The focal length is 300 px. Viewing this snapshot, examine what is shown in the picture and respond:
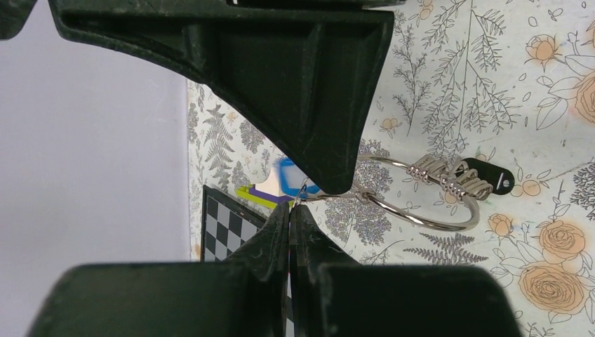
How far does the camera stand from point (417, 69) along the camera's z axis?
0.285m

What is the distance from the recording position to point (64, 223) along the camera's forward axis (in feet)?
1.694

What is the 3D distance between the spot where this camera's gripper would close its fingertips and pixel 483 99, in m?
0.203

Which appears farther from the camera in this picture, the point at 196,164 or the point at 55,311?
the point at 196,164

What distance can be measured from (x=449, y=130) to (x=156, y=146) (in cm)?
54.1

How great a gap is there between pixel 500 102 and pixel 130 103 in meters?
0.576

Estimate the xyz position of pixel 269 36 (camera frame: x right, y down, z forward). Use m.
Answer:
(-0.010, -0.045, 0.101)

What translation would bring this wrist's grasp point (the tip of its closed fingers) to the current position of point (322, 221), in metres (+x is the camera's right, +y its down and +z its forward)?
(0.032, 0.045, 0.241)

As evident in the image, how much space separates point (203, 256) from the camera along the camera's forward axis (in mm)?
581

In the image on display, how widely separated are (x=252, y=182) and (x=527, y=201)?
13.90 inches

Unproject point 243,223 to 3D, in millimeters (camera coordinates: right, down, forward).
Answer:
(-88, 82, 477)

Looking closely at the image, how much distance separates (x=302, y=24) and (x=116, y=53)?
56.0cm

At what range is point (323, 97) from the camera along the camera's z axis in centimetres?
11.5

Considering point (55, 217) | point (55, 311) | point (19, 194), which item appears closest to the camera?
point (55, 311)

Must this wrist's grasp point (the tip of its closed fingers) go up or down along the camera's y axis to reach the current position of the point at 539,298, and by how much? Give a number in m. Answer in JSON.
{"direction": "down", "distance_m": 0.084}

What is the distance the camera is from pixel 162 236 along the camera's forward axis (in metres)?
0.654

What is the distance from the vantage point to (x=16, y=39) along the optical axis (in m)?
0.432

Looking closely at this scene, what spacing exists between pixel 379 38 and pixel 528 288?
259 mm

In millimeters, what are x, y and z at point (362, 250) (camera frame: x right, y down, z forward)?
(74, 93, 354)

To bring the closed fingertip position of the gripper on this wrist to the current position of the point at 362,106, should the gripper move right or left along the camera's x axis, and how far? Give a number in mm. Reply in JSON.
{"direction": "right", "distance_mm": 27}

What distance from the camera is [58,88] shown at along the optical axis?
0.476 m

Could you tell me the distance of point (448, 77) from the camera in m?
0.267

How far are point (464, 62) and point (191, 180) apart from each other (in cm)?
52.9

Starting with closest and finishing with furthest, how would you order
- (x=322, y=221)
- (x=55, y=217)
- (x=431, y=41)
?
1. (x=431, y=41)
2. (x=322, y=221)
3. (x=55, y=217)

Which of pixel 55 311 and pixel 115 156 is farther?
pixel 115 156

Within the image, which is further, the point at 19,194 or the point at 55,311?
the point at 19,194

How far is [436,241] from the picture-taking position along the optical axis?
0.292 metres
